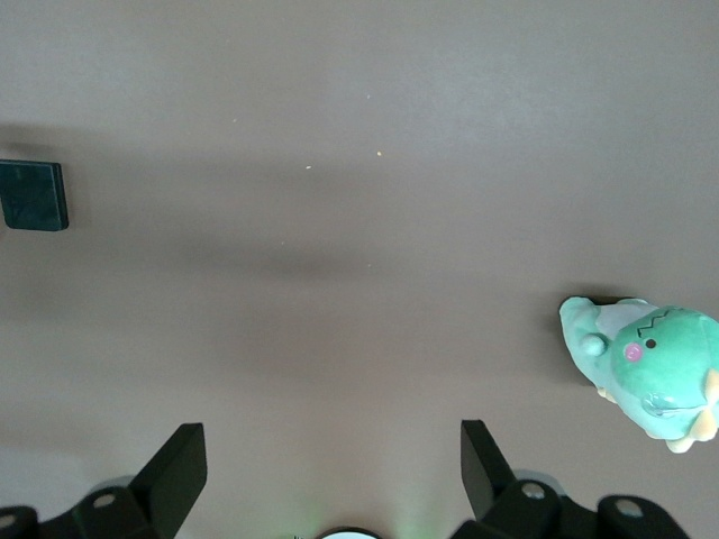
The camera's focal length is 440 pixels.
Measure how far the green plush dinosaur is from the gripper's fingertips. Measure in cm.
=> 34.4 cm
